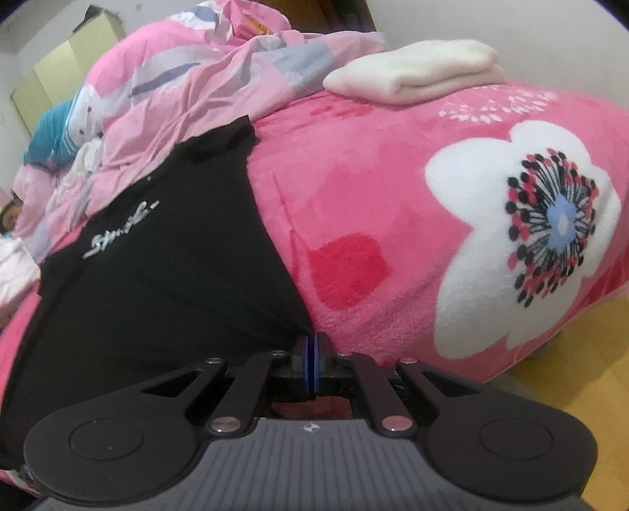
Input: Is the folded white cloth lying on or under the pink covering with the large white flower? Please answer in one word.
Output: On
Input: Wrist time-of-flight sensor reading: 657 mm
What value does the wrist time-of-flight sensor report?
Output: The wrist time-of-flight sensor reports 657 mm.
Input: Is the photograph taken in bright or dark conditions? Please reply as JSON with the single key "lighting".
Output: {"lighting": "bright"}
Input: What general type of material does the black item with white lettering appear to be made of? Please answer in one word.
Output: Fabric
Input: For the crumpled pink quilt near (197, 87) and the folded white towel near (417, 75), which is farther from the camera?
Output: crumpled pink quilt
